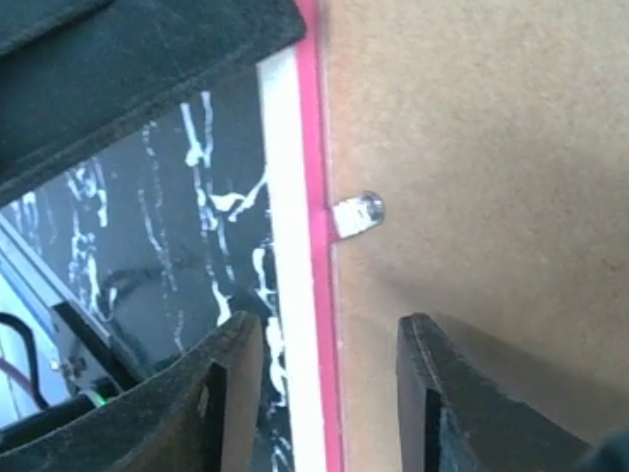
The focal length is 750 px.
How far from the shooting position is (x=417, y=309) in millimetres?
159

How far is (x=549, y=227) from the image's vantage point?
0.12m

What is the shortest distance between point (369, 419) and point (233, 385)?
0.08 m

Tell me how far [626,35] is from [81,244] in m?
0.33

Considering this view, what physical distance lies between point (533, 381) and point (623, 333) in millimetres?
24

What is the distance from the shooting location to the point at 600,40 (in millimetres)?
106

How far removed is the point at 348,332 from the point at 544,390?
0.06m

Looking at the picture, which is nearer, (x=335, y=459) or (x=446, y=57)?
(x=446, y=57)

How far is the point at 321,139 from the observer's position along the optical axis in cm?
16.8

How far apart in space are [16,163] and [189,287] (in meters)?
0.15

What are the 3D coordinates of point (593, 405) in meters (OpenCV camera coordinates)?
(0.049, 0.030, 0.127)

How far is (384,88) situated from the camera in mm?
147

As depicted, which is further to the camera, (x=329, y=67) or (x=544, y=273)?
(x=329, y=67)

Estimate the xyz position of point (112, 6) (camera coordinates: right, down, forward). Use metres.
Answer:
(-0.038, -0.043, 0.142)

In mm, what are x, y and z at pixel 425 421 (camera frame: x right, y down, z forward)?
(14, 23, 93)

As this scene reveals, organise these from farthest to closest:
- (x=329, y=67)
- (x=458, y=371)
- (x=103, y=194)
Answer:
(x=103, y=194)
(x=329, y=67)
(x=458, y=371)

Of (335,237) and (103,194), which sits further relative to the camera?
(103,194)

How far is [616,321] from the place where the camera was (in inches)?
4.63

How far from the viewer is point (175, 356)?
1.075 ft

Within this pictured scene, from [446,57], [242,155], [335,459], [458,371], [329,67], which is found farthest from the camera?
[242,155]

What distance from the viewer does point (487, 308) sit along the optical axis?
0.464ft

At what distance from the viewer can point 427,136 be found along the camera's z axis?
0.14 m

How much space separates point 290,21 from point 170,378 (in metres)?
0.08
